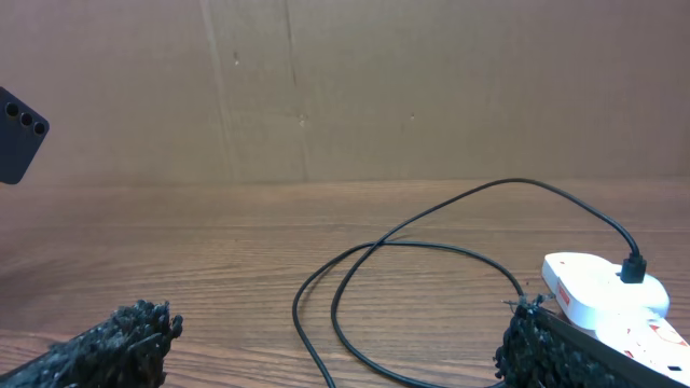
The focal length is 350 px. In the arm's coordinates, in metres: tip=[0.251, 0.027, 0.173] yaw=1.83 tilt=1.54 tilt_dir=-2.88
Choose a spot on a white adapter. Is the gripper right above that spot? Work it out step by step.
White adapter: pixel (615, 308)
Where the gripper would land: below the image
Gap right in the image ≈ 0.197 m
Gap up in the image ≈ 0.130 m
Image right, in the arm's axes = (cos(yaw), sin(yaw)) = (cos(1.83), sin(1.83)) = (-0.256, 0.967)
Image up, in the arm's axes = (-sin(yaw), cos(yaw)) = (-0.967, -0.256)
Move = gap right × image right + gap up × image up = 0.197 × (-0.256, 0.967) + 0.130 × (-0.967, -0.256) = (-0.176, 0.157) m
Goal = tip + move = (0.251, 0.027) + (-0.176, 0.157) = (0.075, 0.184) m
Length of the move = √((-0.176)² + 0.157²) = 0.236 m
Lined up (within 0.02 m)? 0.236 ≥ 0.02, so no
